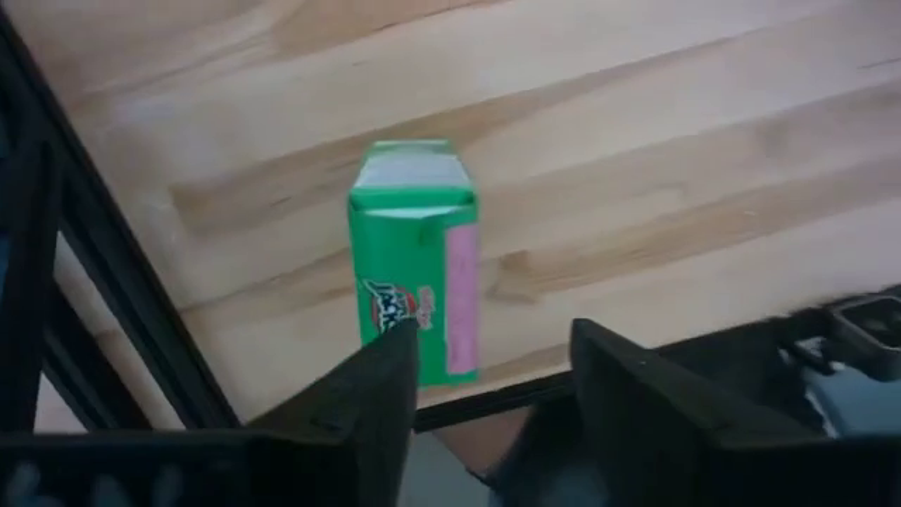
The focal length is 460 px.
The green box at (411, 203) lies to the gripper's left.
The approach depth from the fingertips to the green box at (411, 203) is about 1.4 in.
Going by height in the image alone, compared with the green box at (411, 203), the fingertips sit lower.
